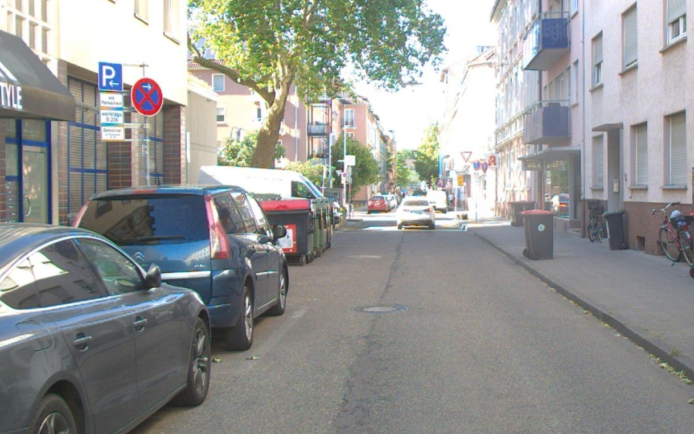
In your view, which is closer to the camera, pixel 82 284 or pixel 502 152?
pixel 82 284

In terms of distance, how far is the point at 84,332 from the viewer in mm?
4692

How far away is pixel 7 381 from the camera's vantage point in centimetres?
376

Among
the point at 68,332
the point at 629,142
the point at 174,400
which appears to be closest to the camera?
the point at 68,332

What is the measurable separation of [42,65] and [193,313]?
8.44 m

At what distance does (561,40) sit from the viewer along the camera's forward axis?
2994 cm

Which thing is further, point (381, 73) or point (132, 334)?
point (381, 73)

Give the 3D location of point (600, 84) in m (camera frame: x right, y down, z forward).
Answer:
(7.05, -3.52, 24.97)

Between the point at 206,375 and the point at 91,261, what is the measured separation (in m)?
2.07

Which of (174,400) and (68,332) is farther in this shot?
(174,400)

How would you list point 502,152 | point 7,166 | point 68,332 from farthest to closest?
point 502,152
point 7,166
point 68,332

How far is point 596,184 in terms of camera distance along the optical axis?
26.6m

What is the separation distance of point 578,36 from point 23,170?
61.7 ft

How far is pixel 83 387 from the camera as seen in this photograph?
15.0ft

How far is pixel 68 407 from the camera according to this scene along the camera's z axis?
4345mm

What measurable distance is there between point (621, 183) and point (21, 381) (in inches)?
802

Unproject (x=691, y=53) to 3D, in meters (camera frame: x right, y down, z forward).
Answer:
(6.55, -2.96, 16.97)

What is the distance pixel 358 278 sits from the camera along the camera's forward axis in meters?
16.9

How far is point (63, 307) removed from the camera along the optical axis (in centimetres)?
467

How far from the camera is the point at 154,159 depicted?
24320 millimetres

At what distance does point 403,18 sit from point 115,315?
1794 inches

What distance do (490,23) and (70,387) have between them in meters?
56.5

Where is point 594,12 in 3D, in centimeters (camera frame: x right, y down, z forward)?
(715, -564, 2605)
